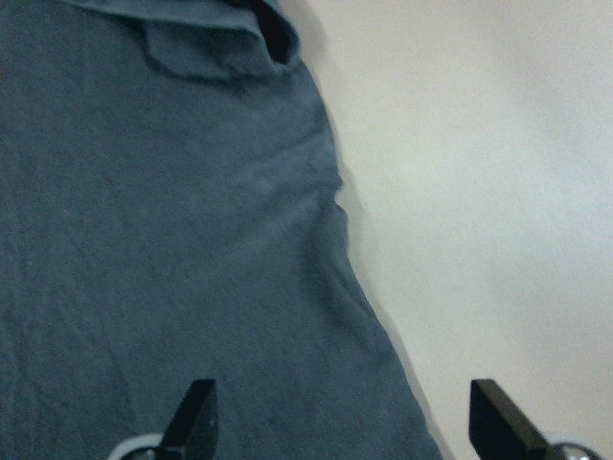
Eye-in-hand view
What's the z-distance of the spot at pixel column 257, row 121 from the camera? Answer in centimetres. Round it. 26 centimetres
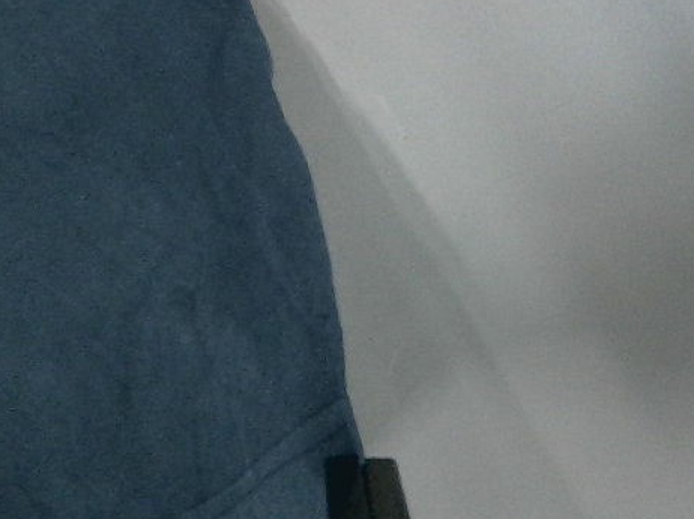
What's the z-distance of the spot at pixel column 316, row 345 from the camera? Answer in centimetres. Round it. 20 centimetres
